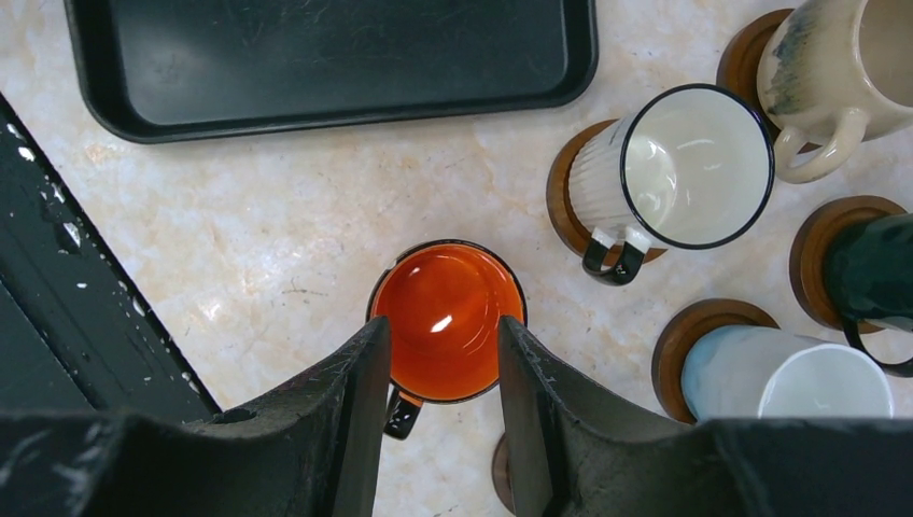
Operator: Camera-to-black tray @ 200,69 range in centimetres?
Robot: 32.1 centimeters
Operator: Is the dark handle @ 404,409 right of the gripper or left of it?
Robot: left
Operator: How much space is there between your fingertips and the white cup @ 670,182 in centimetres?
Robot: 26.9 centimeters
Operator: teleop check: sideways distance from claw to the black tray @ 200,69 in centimetres?
Robot: left: 17.4 centimeters
Operator: Would you say the coaster @ 714,312 is less than 50 centimeters from the gripper's fingertips?
Robot: yes
